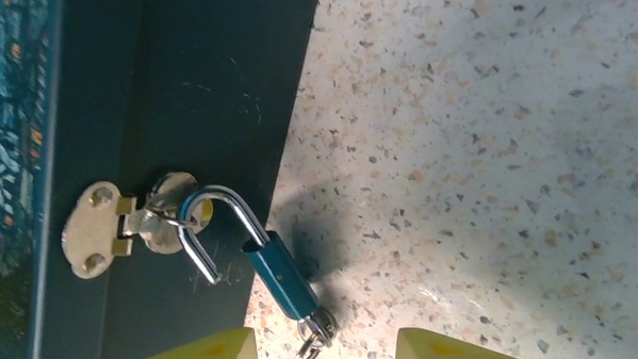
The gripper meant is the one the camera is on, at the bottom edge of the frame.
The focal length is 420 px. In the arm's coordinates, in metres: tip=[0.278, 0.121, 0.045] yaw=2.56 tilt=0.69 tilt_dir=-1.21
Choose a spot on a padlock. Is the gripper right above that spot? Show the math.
Padlock: at (281, 277)
Going straight down, the gripper lands at: (394, 302)
Error right in the picture ≈ -0.026 m
Error up in the picture ≈ 0.008 m
Picture right, in the arm's axes = (cos(yaw), sin(yaw)) = (cos(2.56), sin(2.56)) = (-0.836, 0.549)
Picture up, in the arm's axes = (-sin(yaw), cos(yaw)) = (-0.549, -0.836)
Move = error right × picture right + error up × picture up = -0.026 × (-0.836, 0.549) + 0.008 × (-0.549, -0.836) = (0.017, -0.021) m
New position = tip + move = (0.278, 0.121) + (0.017, -0.021) = (0.295, 0.100) m
Length of the move = √(0.017² + (-0.021)²) = 0.027 m
Lined up (within 0.02 m)? 0.027 ≥ 0.02, so no
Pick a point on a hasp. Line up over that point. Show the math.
Hasp: at (96, 233)
Going straight down, the gripper lands at: (394, 302)
Error right in the picture ≈ -0.041 m
Error up in the picture ≈ 0.027 m
Picture right, in the arm's axes = (cos(yaw), sin(yaw)) = (cos(2.56), sin(2.56)) = (-0.836, 0.549)
Picture up, in the arm's axes = (-sin(yaw), cos(yaw)) = (-0.549, -0.836)
Move = error right × picture right + error up × picture up = -0.041 × (-0.836, 0.549) + 0.027 × (-0.549, -0.836) = (0.019, -0.045) m
New position = tip + move = (0.278, 0.121) + (0.019, -0.045) = (0.297, 0.076) m
Length of the move = √(0.019² + (-0.045)²) = 0.049 m
Lined up already (within 0.02 m)? 0.049 ≥ 0.02, so no
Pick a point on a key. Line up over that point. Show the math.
Key: at (310, 341)
Going straight down, the gripper lands at: (394, 302)
Error right in the picture ≈ -0.025 m
Error up in the picture ≈ -0.015 m
Picture right, in the arm's axes = (cos(yaw), sin(yaw)) = (cos(2.56), sin(2.56)) = (-0.836, 0.549)
Picture up, in the arm's axes = (-sin(yaw), cos(yaw)) = (-0.549, -0.836)
Move = error right × picture right + error up × picture up = -0.025 × (-0.836, 0.549) + (-0.015) × (-0.549, -0.836) = (0.029, -0.001) m
New position = tip + move = (0.278, 0.121) + (0.029, -0.001) = (0.307, 0.120) m
Length of the move = √(0.029² + (-0.001)²) = 0.029 m
Lined up already (within 0.02 m)? 0.029 ≥ 0.02, so no
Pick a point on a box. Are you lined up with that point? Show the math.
Box: at (192, 62)
Going straight down, the gripper lands at: (394, 302)
Error right in the picture ≈ -0.031 m
Error up in the picture ≈ 0.065 m
Picture right, in the arm's axes = (cos(yaw), sin(yaw)) = (cos(2.56), sin(2.56)) = (-0.836, 0.549)
Picture up, in the arm's axes = (-sin(yaw), cos(yaw)) = (-0.549, -0.836)
Move = error right × picture right + error up × picture up = -0.031 × (-0.836, 0.549) + 0.065 × (-0.549, -0.836) = (-0.010, -0.071) m
New position = tip + move = (0.278, 0.121) + (-0.010, -0.071) = (0.268, 0.050) m
Length of the move = √((-0.010)² + (-0.071)²) = 0.072 m
Lined up (within 0.02 m)? 0.072 ≥ 0.02, so no
